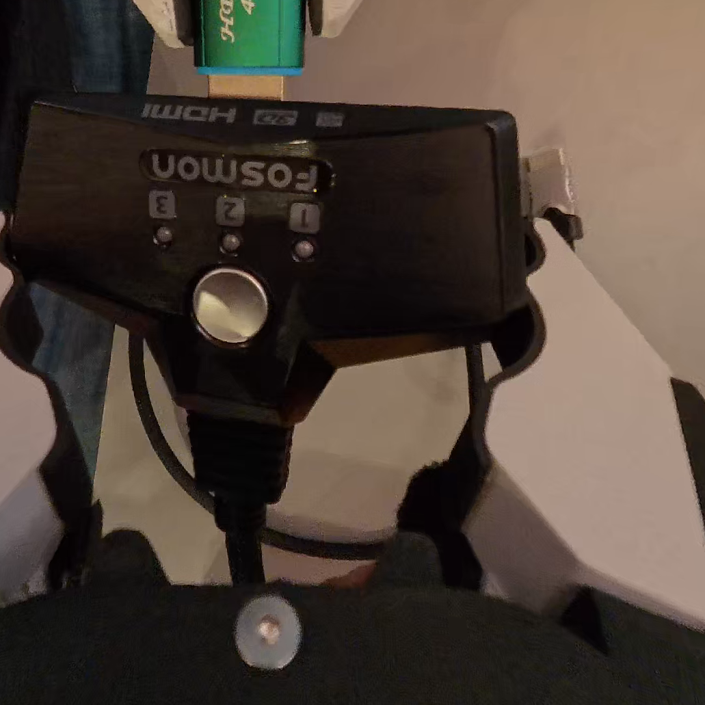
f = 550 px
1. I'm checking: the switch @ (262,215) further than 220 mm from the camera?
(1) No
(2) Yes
(1) No
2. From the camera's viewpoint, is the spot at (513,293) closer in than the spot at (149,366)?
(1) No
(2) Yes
(2) Yes
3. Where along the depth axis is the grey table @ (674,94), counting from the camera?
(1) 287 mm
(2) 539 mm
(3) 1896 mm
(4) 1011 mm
(1) 287 mm
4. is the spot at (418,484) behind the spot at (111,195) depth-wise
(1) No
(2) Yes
(2) Yes
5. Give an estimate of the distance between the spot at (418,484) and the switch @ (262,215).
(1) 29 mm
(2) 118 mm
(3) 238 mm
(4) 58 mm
(3) 238 mm
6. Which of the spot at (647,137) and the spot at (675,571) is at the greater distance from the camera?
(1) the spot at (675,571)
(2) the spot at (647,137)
(2) the spot at (647,137)
